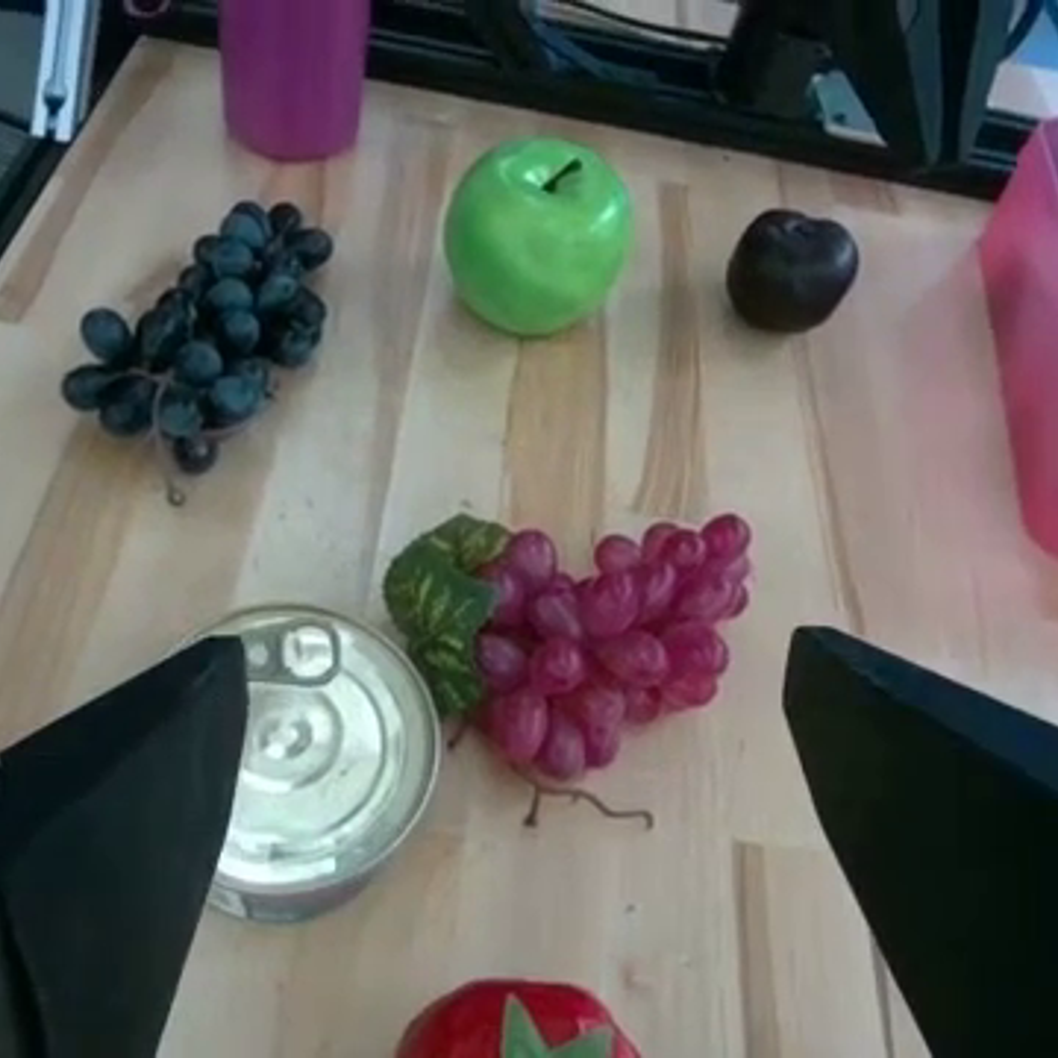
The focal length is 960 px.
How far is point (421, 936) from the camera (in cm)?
28.2
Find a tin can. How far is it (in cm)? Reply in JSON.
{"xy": [339, 768], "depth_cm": 26.8}
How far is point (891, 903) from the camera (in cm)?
8.8
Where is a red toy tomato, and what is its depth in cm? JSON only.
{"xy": [501, 1018], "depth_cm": 21.9}
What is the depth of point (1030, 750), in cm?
7.5
